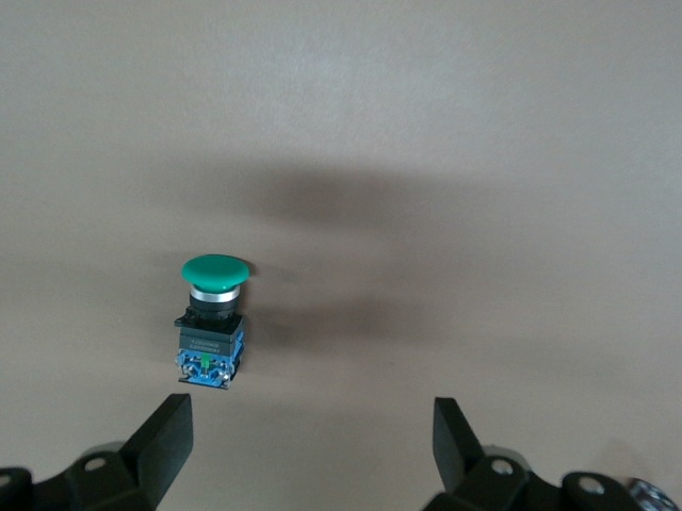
The point at (67, 425) and the button seen at (212, 320): distance, in mm?

161

Is the button seen at (212, 320) farther from the camera than the point at (499, 476), or is it the other way around?

button seen at (212, 320)

Next, the distance between the point at (607, 104) and the point at (31, 129). In mm, please.

339

Which object lies further away from the lens, the point at (44, 45) or the point at (153, 380)?

point at (153, 380)

What depth would a depth sensor at the camera report for the point at (540, 229), in mm?

258

how far apart the point at (44, 45) and the point at (153, 380)
In mm, please.

218

Is the point at (67, 425) located more distant from the camera compared to the point at (31, 129)? True or false?

True

